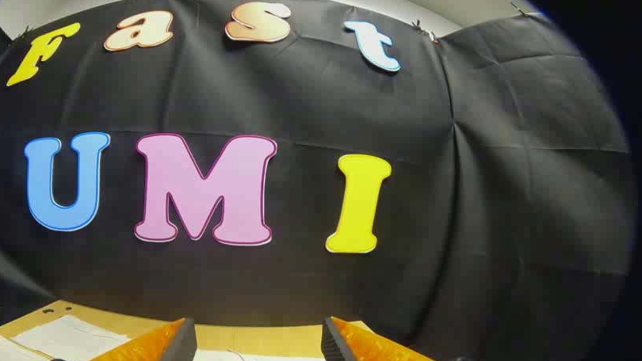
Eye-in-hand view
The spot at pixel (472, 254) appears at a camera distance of 0.90 m.
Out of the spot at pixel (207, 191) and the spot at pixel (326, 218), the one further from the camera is the spot at pixel (326, 218).
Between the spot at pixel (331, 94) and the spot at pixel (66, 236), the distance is 0.86 m.
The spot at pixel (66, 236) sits 0.40 m from the camera.
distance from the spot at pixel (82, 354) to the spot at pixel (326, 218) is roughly 0.74 m
